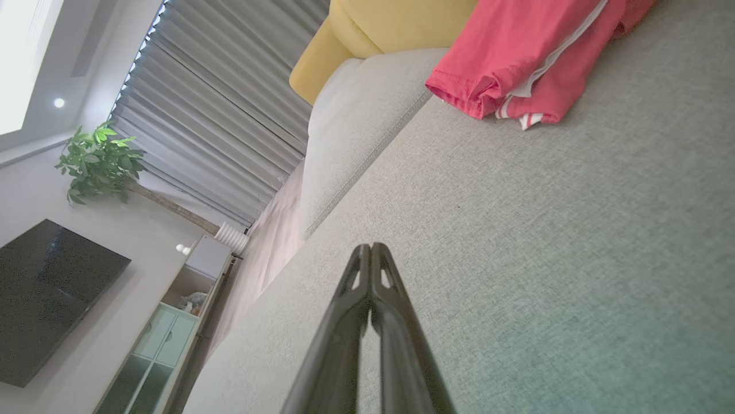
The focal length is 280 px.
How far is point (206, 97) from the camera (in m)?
3.29
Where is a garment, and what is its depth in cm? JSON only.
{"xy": [529, 51], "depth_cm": 17.8}
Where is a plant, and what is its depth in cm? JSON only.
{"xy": [97, 161], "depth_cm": 265.8}
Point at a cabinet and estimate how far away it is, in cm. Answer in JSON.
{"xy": [173, 322], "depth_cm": 213.1}
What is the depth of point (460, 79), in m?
0.25
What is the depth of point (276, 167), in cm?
380.2
